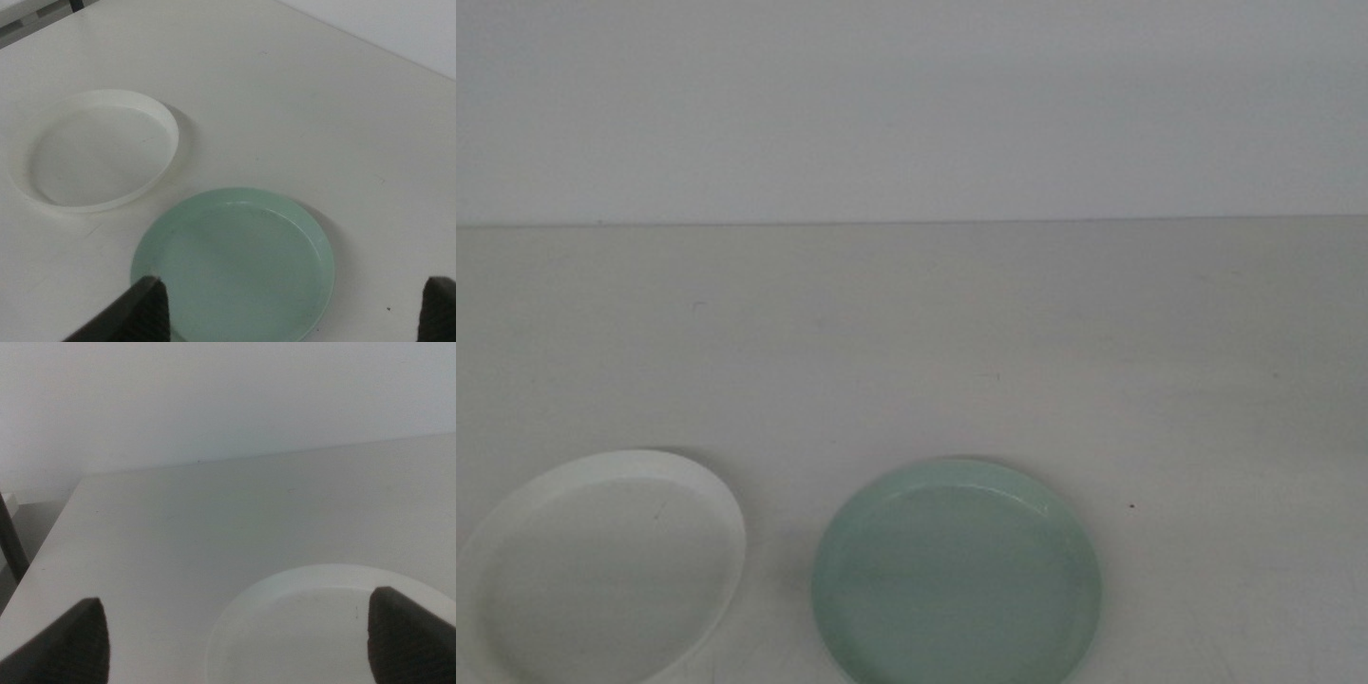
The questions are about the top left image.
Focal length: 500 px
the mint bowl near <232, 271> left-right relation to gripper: left
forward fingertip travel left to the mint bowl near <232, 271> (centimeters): 30.6
